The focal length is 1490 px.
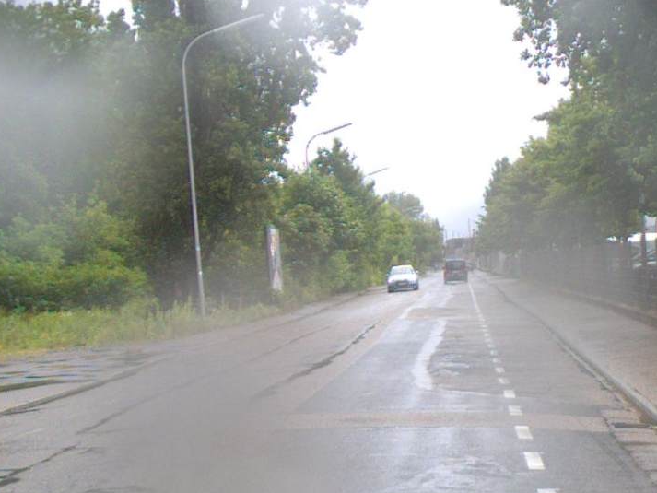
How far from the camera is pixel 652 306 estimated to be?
1316 inches

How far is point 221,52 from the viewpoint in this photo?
195 feet

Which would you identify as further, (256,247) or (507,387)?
(256,247)

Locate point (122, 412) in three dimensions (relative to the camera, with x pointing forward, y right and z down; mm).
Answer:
(18624, -2497, 1938)

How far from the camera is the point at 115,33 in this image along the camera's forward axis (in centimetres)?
6624

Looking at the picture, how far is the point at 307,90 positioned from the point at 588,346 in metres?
37.1

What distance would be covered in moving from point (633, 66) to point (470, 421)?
1753cm

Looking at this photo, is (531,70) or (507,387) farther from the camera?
(531,70)

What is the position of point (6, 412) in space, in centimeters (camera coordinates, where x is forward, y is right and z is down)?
(2078, -431, 214)

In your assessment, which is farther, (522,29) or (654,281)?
(654,281)

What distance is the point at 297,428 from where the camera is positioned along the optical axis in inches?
567

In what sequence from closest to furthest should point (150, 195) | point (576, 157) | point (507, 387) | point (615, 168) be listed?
point (507, 387) → point (615, 168) → point (576, 157) → point (150, 195)

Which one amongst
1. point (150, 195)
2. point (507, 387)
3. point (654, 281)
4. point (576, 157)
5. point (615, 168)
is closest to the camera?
point (507, 387)

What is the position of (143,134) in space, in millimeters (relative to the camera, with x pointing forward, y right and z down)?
(61621, -7393, -4292)

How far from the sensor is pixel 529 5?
29919 mm

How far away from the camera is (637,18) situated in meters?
27.5

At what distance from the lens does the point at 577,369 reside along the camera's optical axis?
22766mm

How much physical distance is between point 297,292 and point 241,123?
1002 cm

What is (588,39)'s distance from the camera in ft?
89.6

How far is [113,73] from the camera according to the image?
62.1 metres

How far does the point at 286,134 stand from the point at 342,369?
4060 centimetres

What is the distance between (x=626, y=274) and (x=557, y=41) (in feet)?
35.4

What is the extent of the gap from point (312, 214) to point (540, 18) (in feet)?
164
